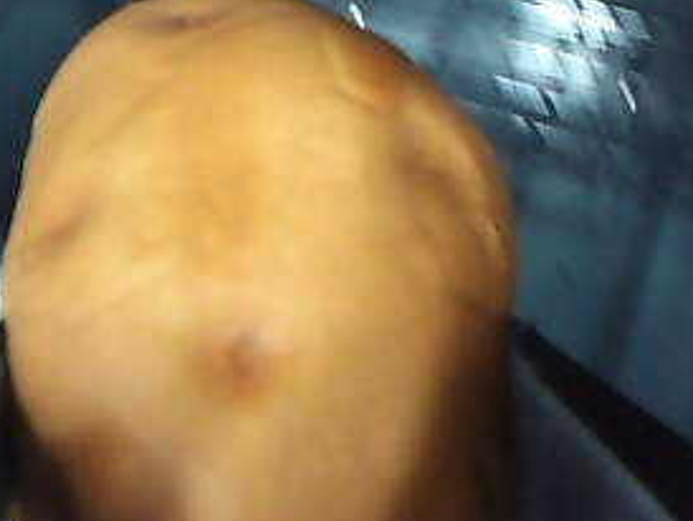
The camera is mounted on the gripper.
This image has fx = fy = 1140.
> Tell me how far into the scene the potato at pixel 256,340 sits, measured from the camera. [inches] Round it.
Close to 4 in.
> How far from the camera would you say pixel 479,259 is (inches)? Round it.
Around 5 in.
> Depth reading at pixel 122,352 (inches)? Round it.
The camera is 4 in from pixel 122,352.
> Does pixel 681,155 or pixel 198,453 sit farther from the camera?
Pixel 681,155, it's more distant.
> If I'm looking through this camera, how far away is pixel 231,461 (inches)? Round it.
Roughly 4 in from the viewpoint.
